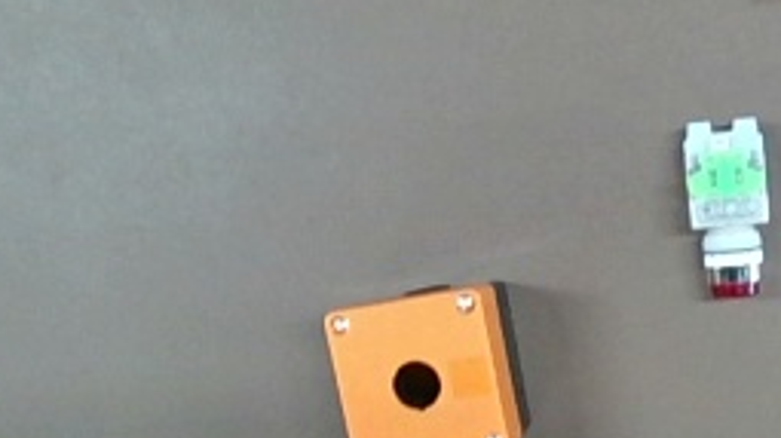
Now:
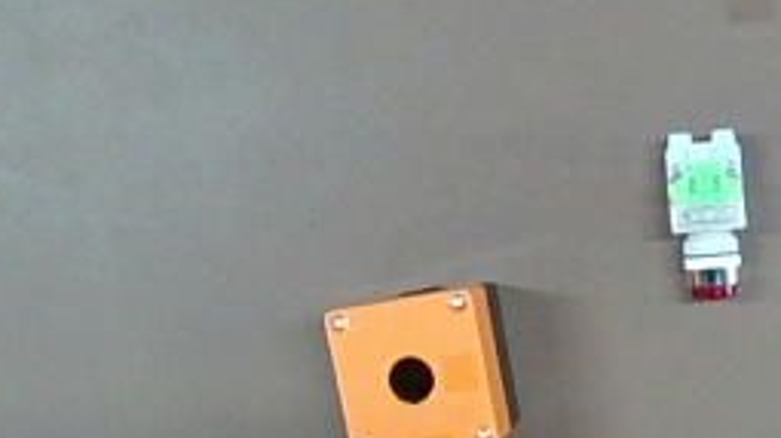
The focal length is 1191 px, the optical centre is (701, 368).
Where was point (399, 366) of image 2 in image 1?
[404, 370]
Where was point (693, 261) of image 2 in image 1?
[714, 258]
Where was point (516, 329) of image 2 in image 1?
[526, 329]
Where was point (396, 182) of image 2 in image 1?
[399, 174]
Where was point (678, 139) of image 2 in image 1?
[697, 128]
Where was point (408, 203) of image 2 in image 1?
[412, 197]
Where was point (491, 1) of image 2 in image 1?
out of view
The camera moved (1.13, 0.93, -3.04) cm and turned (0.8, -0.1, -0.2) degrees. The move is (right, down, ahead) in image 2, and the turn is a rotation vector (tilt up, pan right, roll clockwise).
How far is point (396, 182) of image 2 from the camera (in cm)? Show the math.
In image 1: (399, 174)
Lens distortion: small
Corrected for the turn = (399, 174) rotated by (-0.8, 0.1, 0.2) degrees = (403, 190)
Shift in y = 190 - 182 = 8 px, too small to triangulate
Depth: about 60.8 cm
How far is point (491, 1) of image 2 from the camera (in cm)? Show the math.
In image 1: out of view, so can't triangulate
Depth: about 59.5 cm
